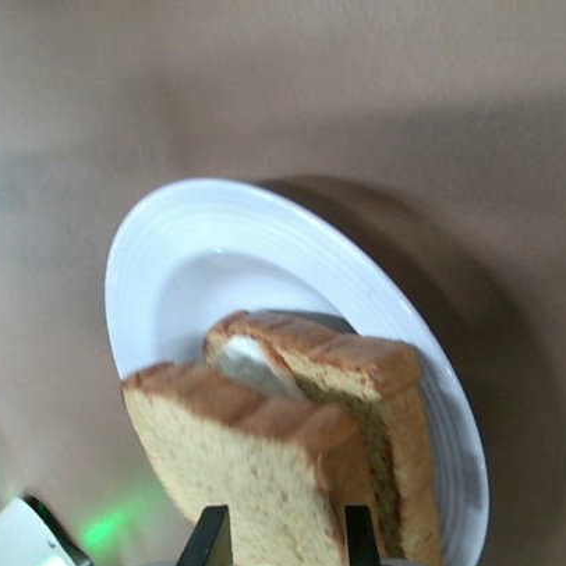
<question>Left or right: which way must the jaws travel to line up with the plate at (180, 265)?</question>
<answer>left</answer>
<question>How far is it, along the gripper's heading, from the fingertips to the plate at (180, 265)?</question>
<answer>3.4 inches</answer>
